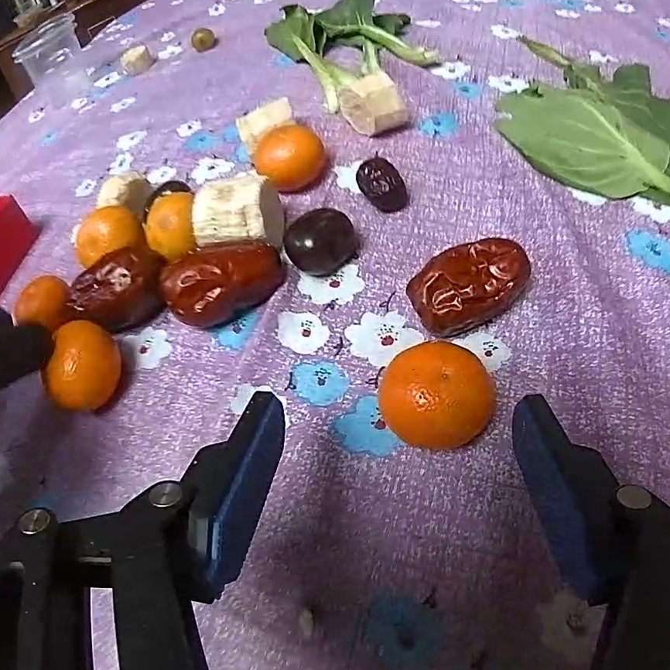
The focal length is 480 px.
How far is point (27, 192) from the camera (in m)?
0.281
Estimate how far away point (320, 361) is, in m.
0.166
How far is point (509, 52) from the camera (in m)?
0.309
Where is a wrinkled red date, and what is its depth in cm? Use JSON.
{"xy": [470, 283], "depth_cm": 15.5}
